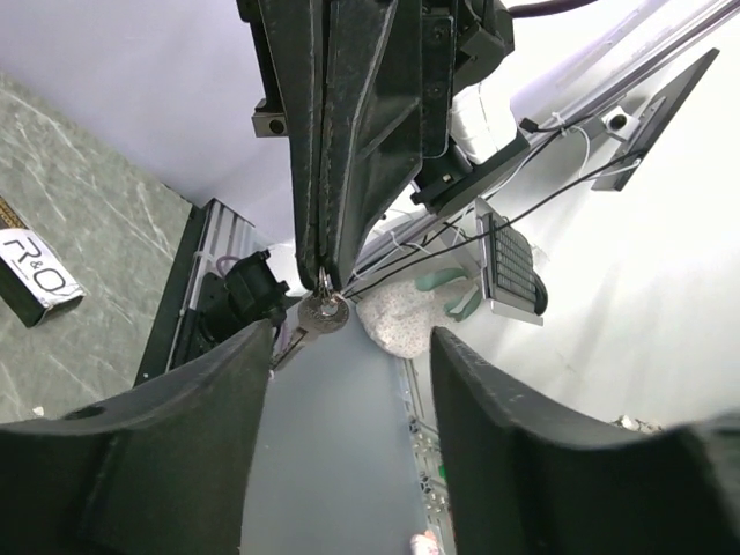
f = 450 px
estimated depth of the spot at (x=548, y=222): 107.9 cm
the spot at (x=246, y=135) to the spot at (x=256, y=95) straight line: 7.0 cm
the spot at (x=224, y=339) distance from viewpoint: 60.0 cm
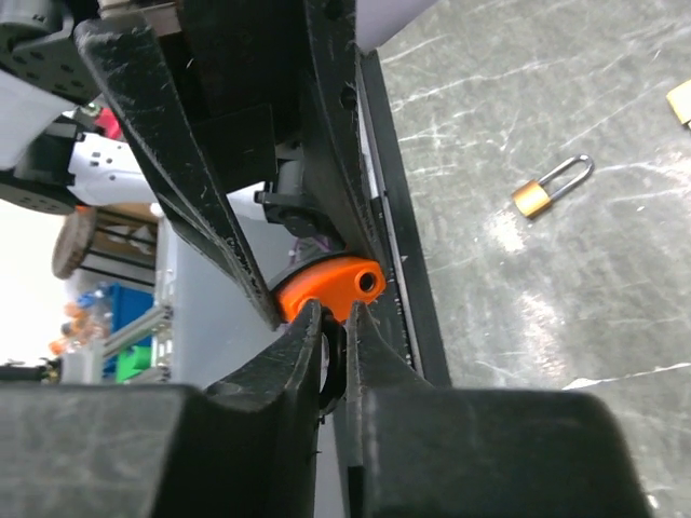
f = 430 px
estimated depth of the spot at (x=112, y=98): 13.3 cm
the spot at (x=112, y=98) to the spot at (x=355, y=174) straight line: 9.1 cm
the spot at (x=91, y=316) distance from viewpoint: 187.4 cm
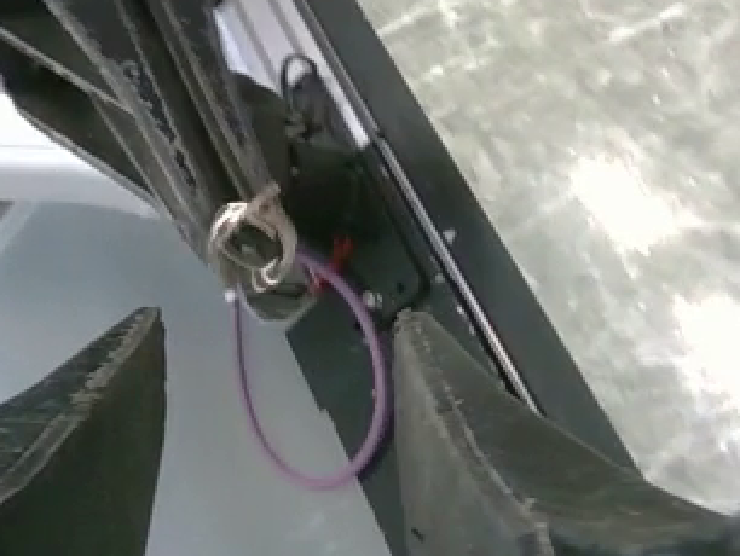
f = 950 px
estimated depth of the spot at (x=685, y=291): 48.9 cm
the spot at (x=325, y=18) to the spot at (x=685, y=291) straight line: 34.2 cm
the spot at (x=484, y=102) distance from viewpoint: 58.6 cm
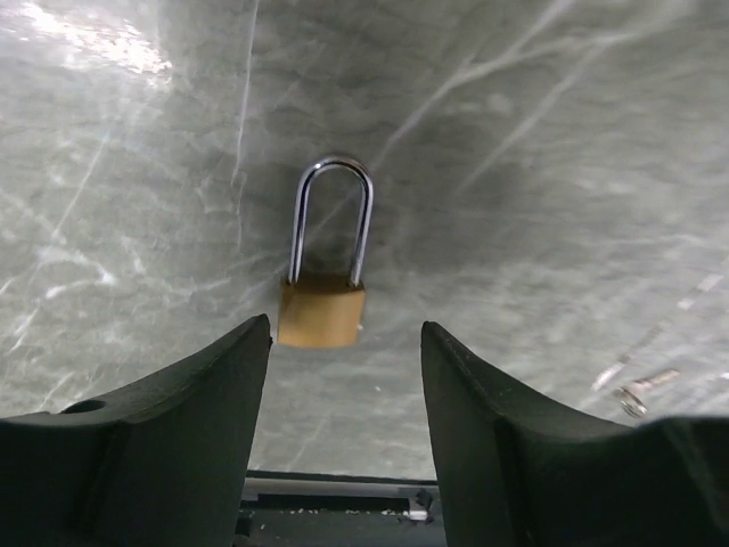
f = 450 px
estimated depth of the spot at (x=377, y=462): 25.9 cm
the spot at (x=83, y=220) to the spot at (x=478, y=386) straight line: 12.5 cm
the spot at (x=533, y=45) distance from viewpoint: 12.4 cm
